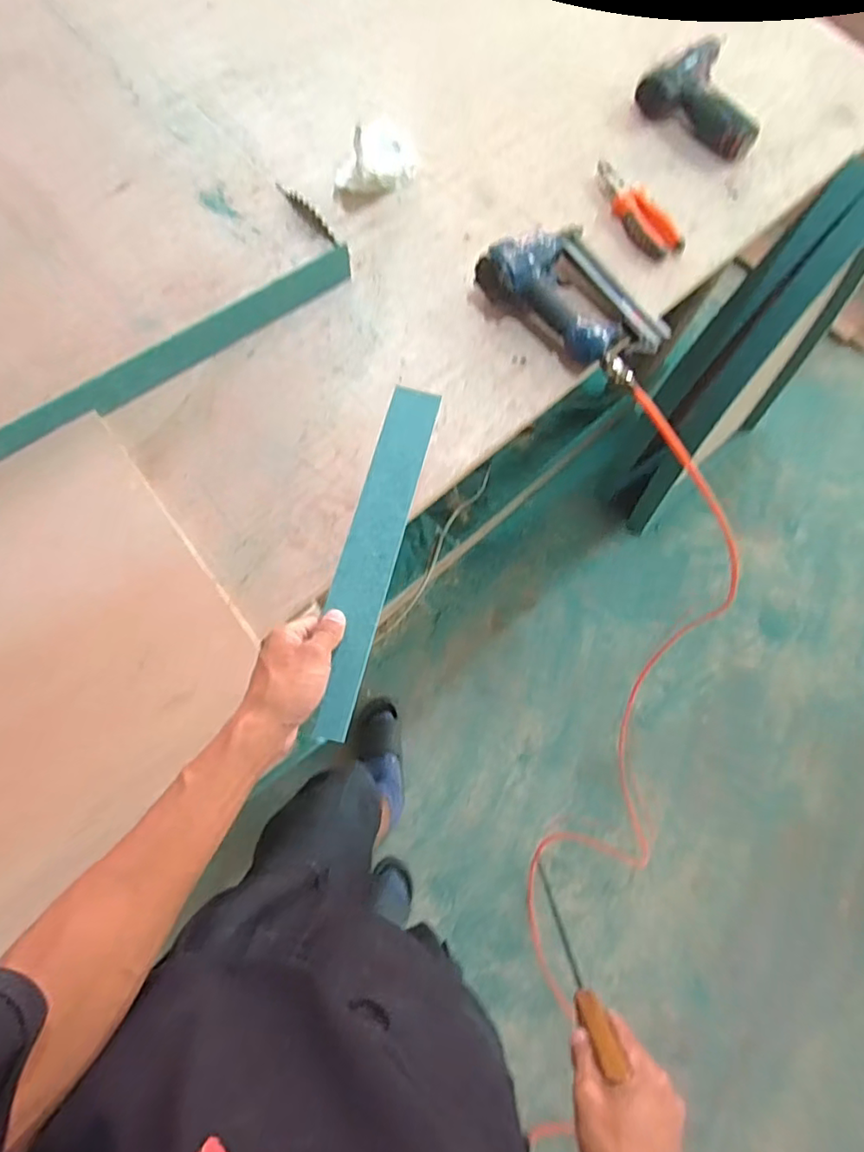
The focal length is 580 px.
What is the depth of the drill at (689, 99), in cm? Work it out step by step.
Edges: (689, 45), (740, 159)
Physical size across the view ~ 18.9 cm
Apparent size = sqrt((740 - 689)**2 + (159 - 45)**2) = 125 px
Depth = focal length * physical size / apparent size = 580 * 18.9 / 125 = 87.7 cm
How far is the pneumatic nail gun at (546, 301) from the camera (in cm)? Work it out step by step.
Edges: (511, 238), (626, 361)
Physical size across the view ~ 22.1 cm
Apparent size = sqrt((626 - 511)**2 + (361 - 238)**2) = 168 px
Depth = focal length * physical size / apparent size = 580 * 22.1 / 168 = 76.3 cm
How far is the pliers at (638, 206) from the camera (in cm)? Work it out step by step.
Edges: (597, 164), (680, 253)
Physical size across the view ~ 17.4 cm
Apparent size = sqrt((680 - 597)**2 + (253 - 164)**2) = 122 px
Depth = focal length * physical size / apparent size = 580 * 17.4 / 122 = 82.7 cm
